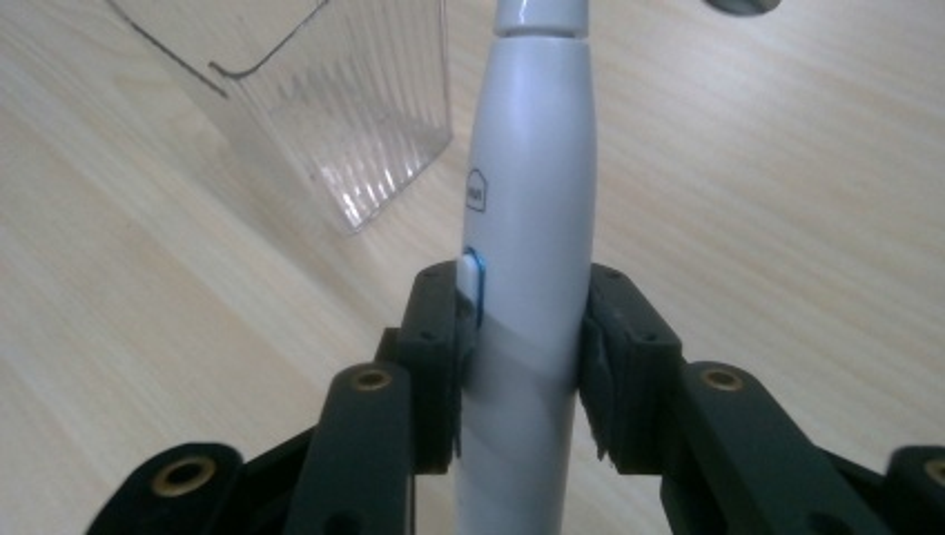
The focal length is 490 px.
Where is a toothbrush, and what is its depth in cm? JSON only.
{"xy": [531, 224], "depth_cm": 7.9}
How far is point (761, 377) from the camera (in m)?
0.195
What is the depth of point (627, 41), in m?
0.276
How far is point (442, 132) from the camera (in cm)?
23.5
